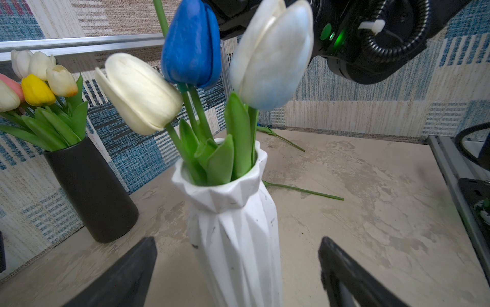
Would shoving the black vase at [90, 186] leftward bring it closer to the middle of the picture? no
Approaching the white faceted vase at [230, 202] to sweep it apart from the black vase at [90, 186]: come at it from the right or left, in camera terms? left
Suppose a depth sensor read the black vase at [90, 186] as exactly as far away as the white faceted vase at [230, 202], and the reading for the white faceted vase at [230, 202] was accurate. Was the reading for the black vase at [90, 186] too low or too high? too low
